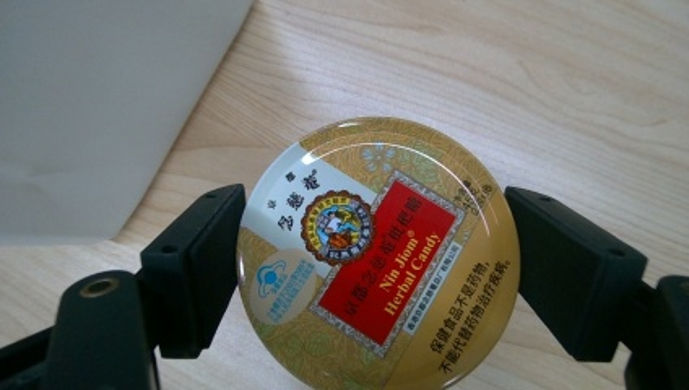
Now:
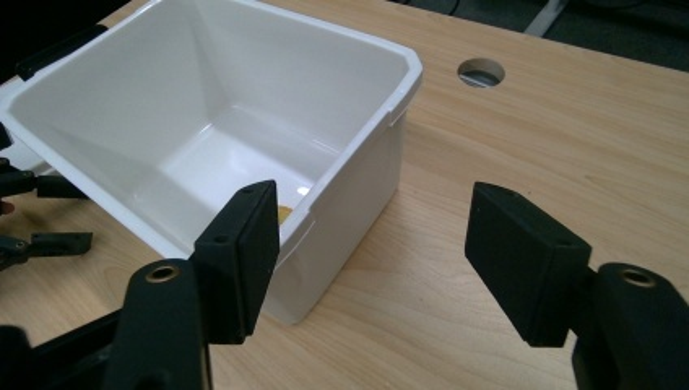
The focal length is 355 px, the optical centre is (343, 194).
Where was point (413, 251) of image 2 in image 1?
[286, 110]
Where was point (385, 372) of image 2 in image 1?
hidden
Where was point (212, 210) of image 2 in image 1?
out of view
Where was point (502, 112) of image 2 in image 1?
out of view
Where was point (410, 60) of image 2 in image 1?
out of view
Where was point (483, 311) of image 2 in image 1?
hidden
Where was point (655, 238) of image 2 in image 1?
[635, 53]
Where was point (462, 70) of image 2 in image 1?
out of view
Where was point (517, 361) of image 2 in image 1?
hidden
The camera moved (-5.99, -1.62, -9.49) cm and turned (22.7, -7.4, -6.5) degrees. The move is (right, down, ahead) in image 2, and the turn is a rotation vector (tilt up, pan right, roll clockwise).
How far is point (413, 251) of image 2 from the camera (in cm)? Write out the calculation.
Match in image 1: (286, 110)
Lens distortion: small
Corrected for the turn = (286, 110) rotated by (-22.7, 7.4, 6.5) degrees = (335, 250)
Disparity in x = 335 − 413 = -78 px
Pixels from centre = 335 − 343 = -8 px
Depth = (focal length × move right − pixels from centre × move ahead) / disparity = (355 × (-5.99) − (-8) × (-9.49)) / (-78) = (-2126.45 − 75.92) / (-78) = -2202.37 / (-78) = 28.2 cm
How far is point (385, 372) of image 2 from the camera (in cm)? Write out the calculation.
Match in image 1: hidden, so can't triangulate
Depth ≈ 23.8 cm
